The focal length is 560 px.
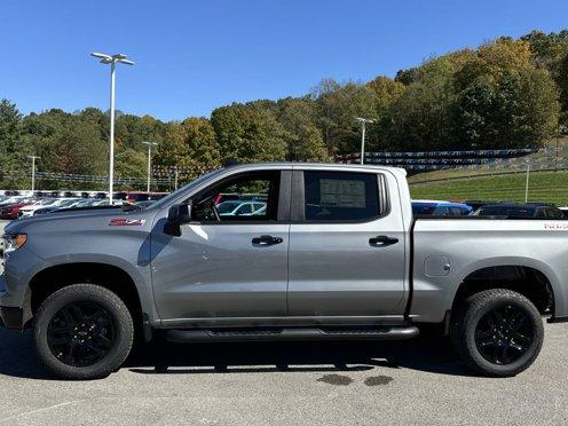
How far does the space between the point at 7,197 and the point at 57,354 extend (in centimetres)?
4018

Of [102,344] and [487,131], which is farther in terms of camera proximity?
[487,131]

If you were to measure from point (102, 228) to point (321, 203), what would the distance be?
1.89 metres

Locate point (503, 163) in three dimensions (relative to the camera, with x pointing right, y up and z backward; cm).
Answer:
(2689, 610, -6792)

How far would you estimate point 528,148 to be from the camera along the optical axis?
74203 millimetres

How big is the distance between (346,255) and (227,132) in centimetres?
7246

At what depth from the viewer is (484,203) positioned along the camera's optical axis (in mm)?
24670

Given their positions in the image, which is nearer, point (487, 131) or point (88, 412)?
point (88, 412)

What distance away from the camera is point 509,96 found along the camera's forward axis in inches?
3067

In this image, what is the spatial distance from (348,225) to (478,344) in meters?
1.62

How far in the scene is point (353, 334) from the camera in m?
4.81

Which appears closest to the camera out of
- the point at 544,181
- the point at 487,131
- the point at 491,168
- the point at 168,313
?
the point at 168,313

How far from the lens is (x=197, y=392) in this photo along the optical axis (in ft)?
14.9

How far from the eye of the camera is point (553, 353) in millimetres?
5805

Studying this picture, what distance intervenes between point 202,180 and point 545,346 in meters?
4.17

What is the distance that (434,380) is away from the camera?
16.0ft

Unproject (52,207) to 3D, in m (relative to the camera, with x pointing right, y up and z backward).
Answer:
(-12.17, 0.26, -29.43)

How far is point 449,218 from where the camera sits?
5136 mm

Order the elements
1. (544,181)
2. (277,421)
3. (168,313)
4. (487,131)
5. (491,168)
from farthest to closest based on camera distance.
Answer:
(487,131) > (491,168) > (544,181) > (168,313) > (277,421)

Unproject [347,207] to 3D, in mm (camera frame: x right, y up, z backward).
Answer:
(567, 45, -4947)

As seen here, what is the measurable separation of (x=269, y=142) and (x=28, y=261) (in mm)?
73129

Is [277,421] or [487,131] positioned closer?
[277,421]

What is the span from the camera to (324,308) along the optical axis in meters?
4.83
